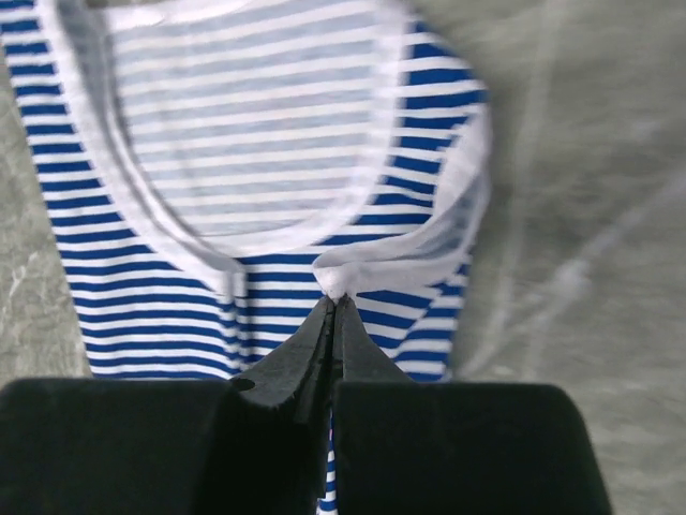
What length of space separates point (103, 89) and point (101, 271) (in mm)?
97

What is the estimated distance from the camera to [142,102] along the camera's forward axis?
8.31 inches

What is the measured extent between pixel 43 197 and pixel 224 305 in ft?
0.422

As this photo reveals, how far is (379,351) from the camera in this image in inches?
3.72

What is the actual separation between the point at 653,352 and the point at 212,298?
0.703 feet

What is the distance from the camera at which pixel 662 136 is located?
0.166 metres

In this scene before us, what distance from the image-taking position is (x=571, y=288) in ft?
0.621

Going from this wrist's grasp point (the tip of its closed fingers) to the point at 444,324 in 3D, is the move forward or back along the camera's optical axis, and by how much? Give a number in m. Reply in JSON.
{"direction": "forward", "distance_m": 0.044}

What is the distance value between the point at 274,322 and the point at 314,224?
58mm

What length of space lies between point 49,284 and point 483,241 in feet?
0.842

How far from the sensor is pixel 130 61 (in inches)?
8.15

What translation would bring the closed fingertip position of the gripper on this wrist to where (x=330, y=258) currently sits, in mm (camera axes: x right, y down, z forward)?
(-5, -17, 52)

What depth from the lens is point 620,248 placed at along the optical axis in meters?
0.181

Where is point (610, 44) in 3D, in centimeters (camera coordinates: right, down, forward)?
(10.1, -8.2, 16.2)

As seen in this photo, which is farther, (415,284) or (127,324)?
(127,324)

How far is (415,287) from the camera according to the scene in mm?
188

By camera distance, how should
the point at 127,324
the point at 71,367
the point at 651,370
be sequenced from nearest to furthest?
the point at 651,370 → the point at 127,324 → the point at 71,367

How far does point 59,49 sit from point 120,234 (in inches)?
3.67

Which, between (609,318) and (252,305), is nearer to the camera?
(609,318)

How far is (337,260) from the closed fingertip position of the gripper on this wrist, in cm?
5.3

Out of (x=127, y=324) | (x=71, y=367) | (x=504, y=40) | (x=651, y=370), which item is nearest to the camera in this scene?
(x=504, y=40)

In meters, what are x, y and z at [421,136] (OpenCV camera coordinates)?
(0.030, -0.051, 0.181)

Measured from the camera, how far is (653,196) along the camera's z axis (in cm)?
17.3

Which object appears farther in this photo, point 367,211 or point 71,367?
point 71,367

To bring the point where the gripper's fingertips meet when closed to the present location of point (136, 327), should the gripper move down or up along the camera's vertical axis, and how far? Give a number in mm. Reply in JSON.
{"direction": "down", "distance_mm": 23}

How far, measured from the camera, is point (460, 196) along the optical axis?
17.7cm

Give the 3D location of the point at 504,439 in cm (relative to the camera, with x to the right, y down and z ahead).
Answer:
(1.1, 1.4, 3.1)
